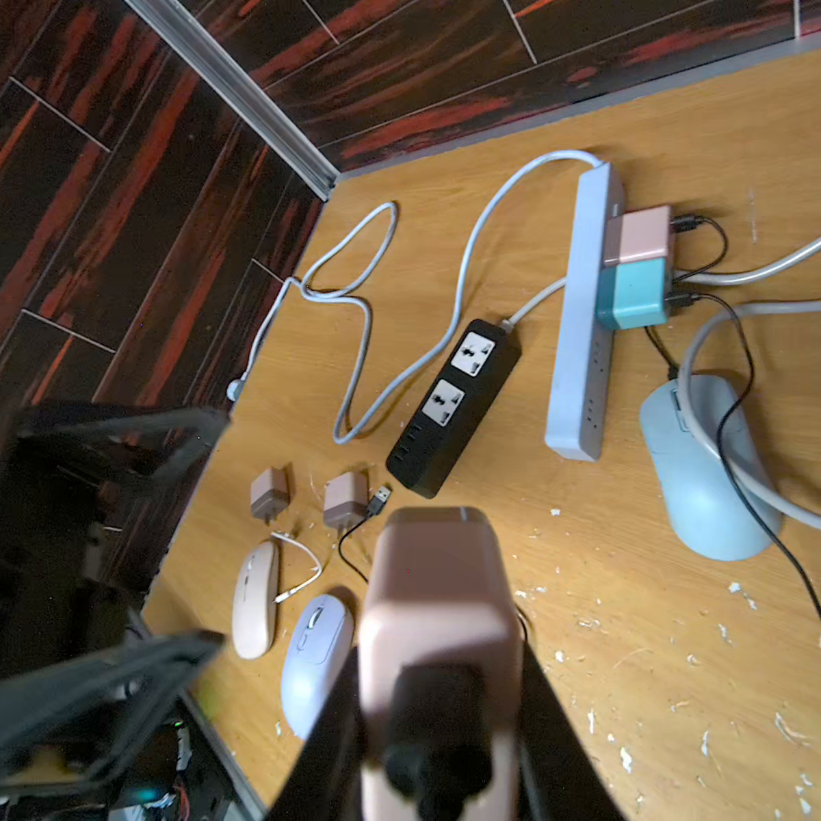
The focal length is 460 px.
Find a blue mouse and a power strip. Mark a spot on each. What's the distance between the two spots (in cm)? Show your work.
Blue mouse: pixel (715, 525), depth ≈ 26.6 cm
Power strip: pixel (473, 374), depth ≈ 40.7 cm
Offset across the image ≈ 15.4 cm
Depth offset = 40.7 − 26.6 = 14.1 cm
Straight-line distance = √(offset across the image² + depth offset²) = √(15.4² + 14.1²) = 20.9 cm
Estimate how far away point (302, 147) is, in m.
0.796
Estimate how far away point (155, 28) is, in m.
0.642
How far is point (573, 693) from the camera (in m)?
0.298
